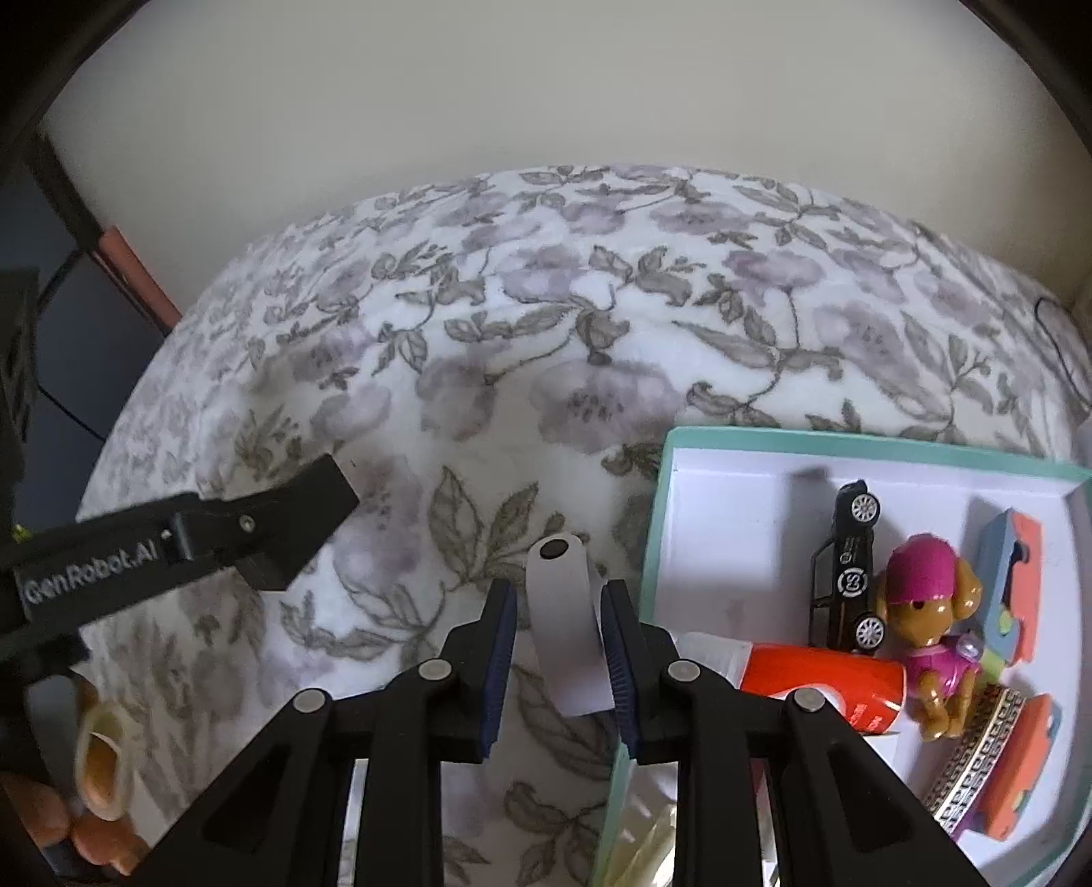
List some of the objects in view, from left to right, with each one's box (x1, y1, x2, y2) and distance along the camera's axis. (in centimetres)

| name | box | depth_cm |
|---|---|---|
| red bottle | [676, 632, 906, 733] | 8.5 |
| black toy car | [809, 480, 886, 655] | 10.8 |

